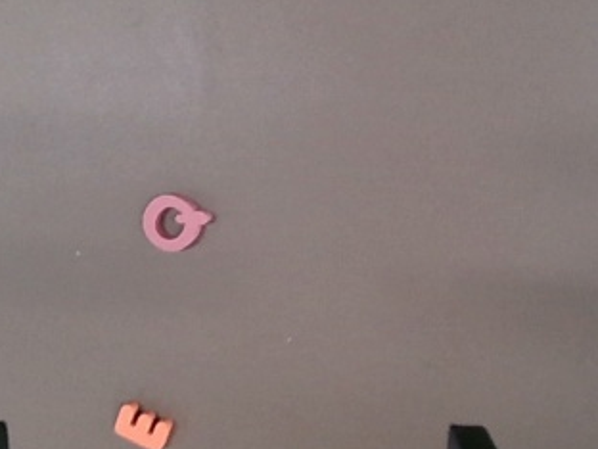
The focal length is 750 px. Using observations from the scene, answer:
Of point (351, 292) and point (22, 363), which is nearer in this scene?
point (351, 292)

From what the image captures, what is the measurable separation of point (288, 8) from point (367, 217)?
0.123 meters

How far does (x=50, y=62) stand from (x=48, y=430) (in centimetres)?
22.8

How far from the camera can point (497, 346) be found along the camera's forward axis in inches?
16.29

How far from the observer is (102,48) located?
422 millimetres

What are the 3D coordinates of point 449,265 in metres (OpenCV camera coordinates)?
(0.082, 0.022, 0.411)

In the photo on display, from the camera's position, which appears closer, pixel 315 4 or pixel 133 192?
pixel 315 4

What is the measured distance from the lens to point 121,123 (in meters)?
0.428

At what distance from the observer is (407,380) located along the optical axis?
0.425m

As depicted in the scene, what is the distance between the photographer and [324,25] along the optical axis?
40.0 centimetres

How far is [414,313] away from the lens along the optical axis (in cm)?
41.8

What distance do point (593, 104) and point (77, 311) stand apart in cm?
31.6

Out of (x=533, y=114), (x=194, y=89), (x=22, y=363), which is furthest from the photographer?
(x=22, y=363)

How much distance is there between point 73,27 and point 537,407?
1.110 feet

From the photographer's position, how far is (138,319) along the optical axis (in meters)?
0.445

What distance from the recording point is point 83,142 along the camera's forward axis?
433mm

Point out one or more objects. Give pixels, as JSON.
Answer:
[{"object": "pink ring-shaped letter", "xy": [177, 223]}]

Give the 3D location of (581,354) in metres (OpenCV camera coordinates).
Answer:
(0.152, 0.069, 0.407)
